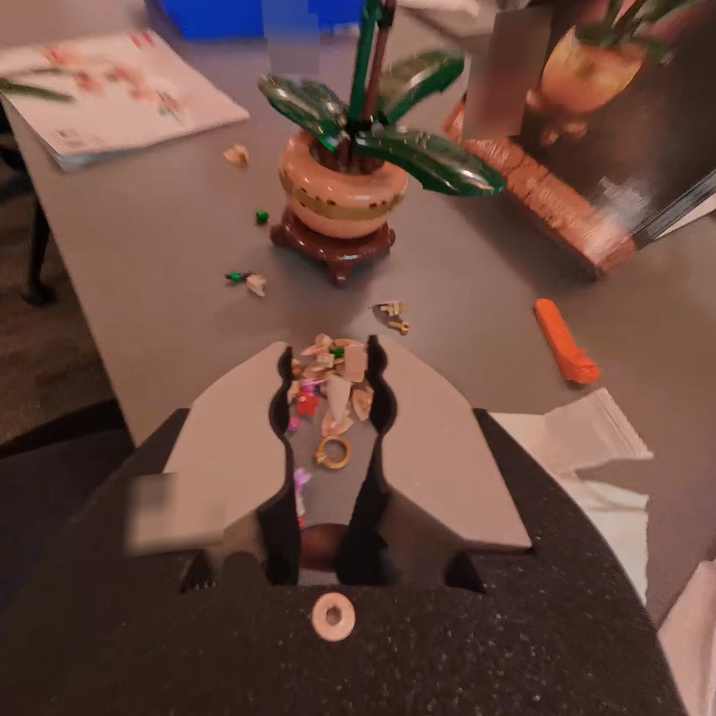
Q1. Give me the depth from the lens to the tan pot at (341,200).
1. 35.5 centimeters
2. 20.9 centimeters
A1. 2.

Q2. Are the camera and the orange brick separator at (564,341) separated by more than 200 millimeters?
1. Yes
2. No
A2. 1.

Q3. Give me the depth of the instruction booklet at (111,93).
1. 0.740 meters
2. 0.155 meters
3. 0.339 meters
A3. 3.

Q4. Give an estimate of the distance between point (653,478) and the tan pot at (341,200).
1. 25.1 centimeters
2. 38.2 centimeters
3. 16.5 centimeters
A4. 1.

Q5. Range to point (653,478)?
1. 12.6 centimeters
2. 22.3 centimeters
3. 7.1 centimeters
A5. 2.

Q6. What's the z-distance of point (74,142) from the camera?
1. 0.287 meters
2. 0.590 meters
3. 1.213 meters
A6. 1.

